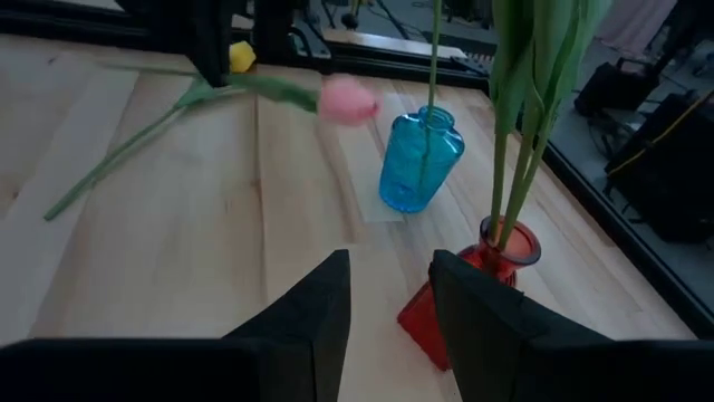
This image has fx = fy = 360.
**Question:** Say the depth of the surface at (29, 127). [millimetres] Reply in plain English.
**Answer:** The estimated depth of the surface at (29, 127) from the camera is 328 millimetres.

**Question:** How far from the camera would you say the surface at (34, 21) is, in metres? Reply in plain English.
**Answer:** The depth of the surface at (34, 21) is 0.432 metres.

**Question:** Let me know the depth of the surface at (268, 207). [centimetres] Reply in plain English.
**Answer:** From the lens, the surface at (268, 207) is about 32.8 centimetres away.

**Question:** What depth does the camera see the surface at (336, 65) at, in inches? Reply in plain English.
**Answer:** The estimated depth of the surface at (336, 65) from the camera is 21.6 inches.

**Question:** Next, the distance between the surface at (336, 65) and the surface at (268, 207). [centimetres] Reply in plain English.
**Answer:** Going straight from the surface at (336, 65) to the surface at (268, 207) covers 31.0 centimetres.

